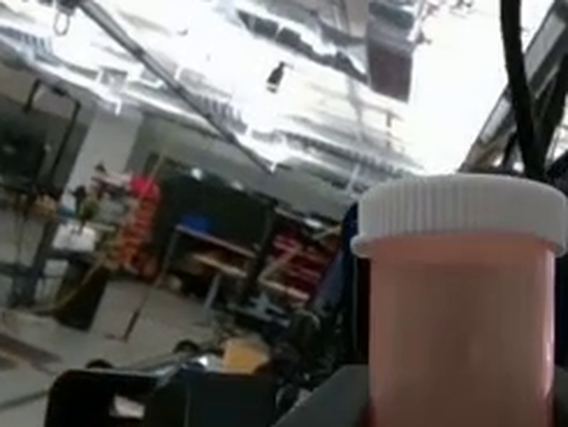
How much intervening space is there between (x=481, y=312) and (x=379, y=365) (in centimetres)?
1.4

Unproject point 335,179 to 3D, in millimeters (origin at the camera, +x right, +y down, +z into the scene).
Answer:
(409, -253, 5837)

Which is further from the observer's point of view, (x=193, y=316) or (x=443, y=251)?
(x=193, y=316)

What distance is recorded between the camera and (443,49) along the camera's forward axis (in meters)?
5.155

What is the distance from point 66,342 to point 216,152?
1774 millimetres

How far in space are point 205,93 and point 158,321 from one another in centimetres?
176.5

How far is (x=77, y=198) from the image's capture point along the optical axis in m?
5.764

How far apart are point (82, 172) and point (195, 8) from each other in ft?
4.866

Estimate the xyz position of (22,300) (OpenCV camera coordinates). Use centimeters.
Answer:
(-183.8, 63.2, 562.2)

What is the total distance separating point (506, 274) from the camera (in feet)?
0.282

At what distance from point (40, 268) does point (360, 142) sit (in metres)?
2.489

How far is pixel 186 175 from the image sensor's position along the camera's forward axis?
5.881 metres

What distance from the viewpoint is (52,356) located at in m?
4.995

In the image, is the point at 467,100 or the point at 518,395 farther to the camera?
the point at 467,100

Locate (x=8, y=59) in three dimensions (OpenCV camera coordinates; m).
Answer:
(-2.001, -1.122, 5.979)

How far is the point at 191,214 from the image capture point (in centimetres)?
579.5

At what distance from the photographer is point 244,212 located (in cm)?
580.9

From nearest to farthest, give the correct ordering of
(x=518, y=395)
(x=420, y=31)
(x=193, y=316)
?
1. (x=518, y=395)
2. (x=420, y=31)
3. (x=193, y=316)

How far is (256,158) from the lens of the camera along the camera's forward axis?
19.420 ft

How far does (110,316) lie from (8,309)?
0.705 metres

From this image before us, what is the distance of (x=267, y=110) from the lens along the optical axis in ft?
19.350

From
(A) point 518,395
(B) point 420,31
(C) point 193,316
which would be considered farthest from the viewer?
(C) point 193,316
